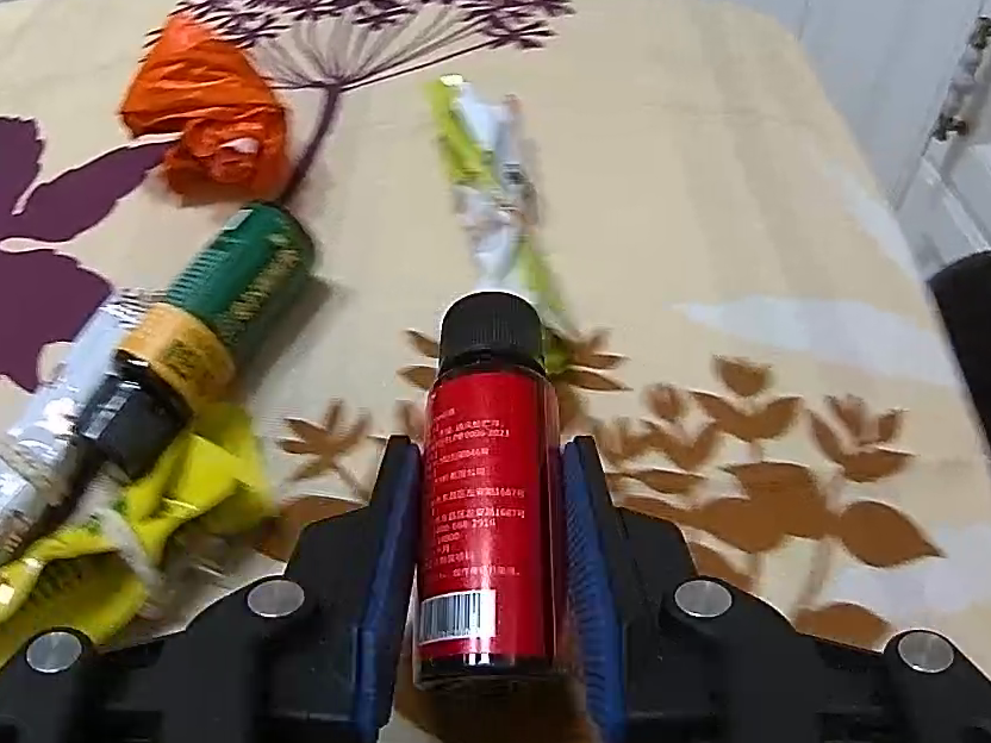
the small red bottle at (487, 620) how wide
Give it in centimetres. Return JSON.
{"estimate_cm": 2.1}
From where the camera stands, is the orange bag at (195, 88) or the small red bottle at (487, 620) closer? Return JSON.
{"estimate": "small red bottle"}
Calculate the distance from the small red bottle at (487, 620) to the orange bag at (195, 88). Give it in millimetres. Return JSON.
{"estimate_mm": 154}
